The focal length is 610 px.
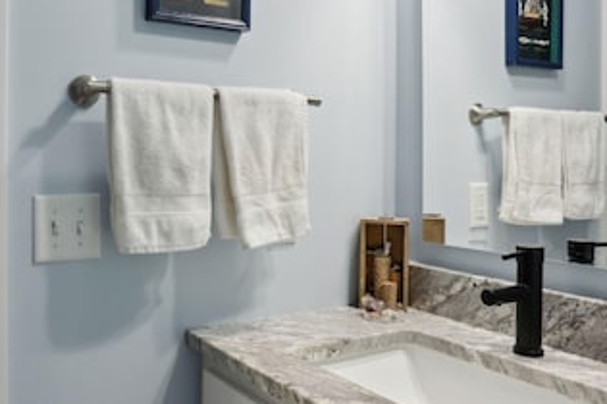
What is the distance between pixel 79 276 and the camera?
3.75ft

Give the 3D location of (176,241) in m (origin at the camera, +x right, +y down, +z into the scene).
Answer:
(-0.24, 0.07, 1.14)

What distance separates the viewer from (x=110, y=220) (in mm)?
1152

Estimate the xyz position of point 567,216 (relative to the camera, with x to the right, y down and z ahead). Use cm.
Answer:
(52, 3, 134)

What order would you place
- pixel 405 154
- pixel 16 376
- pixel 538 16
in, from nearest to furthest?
pixel 16 376 → pixel 538 16 → pixel 405 154

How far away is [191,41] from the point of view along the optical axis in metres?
1.27

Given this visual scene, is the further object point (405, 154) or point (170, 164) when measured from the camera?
point (405, 154)

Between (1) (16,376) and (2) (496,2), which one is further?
(2) (496,2)

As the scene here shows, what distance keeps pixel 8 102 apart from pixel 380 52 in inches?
36.7

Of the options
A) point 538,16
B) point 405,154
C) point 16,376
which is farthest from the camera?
point 405,154

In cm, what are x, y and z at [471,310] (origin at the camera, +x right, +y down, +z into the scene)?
(36, 24, 145)

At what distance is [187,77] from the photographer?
127cm

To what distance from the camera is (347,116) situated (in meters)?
1.54

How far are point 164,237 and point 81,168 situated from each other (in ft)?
0.70

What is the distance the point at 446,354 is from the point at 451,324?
14 cm

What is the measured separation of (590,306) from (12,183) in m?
1.09

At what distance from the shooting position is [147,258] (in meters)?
1.22

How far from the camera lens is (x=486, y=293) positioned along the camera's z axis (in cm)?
121

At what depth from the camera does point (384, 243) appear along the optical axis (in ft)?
5.10

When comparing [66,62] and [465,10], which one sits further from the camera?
[465,10]

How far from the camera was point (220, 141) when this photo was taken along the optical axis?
1.22 metres

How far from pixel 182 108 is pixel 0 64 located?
337mm

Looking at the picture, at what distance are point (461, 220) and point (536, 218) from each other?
18 cm
